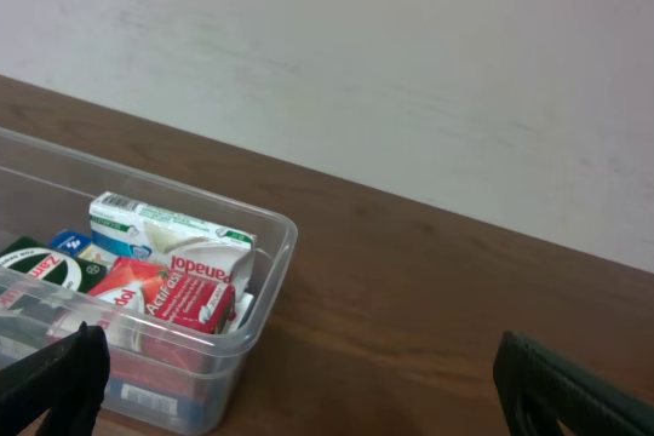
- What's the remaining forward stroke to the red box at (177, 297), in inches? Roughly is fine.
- Approximately 5 in.
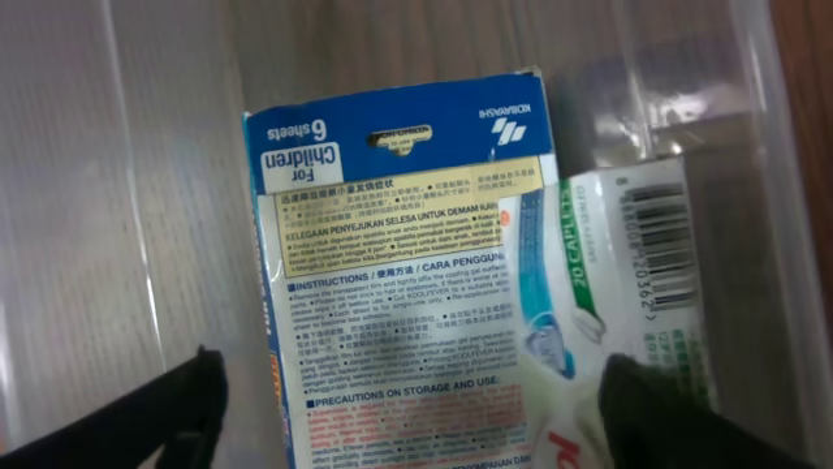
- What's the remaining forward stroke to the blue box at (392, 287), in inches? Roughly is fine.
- Approximately 2 in.
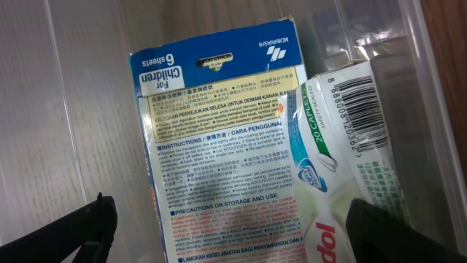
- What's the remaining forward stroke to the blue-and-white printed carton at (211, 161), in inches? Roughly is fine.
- Approximately 2 in.
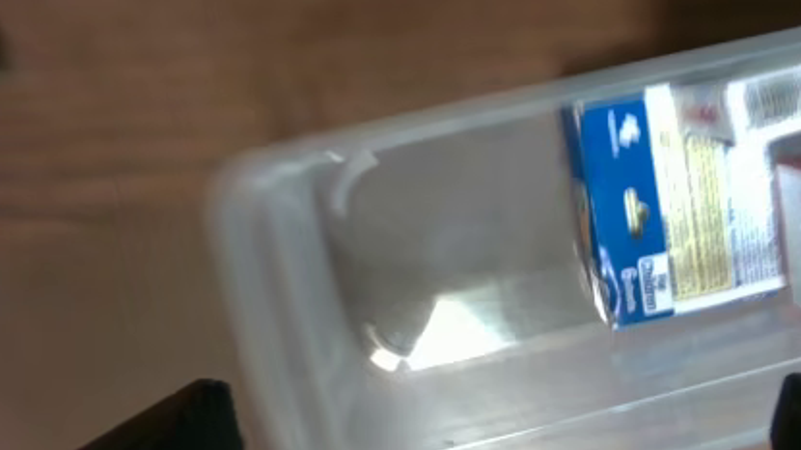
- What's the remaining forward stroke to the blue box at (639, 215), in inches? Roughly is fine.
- Approximately 6 in.
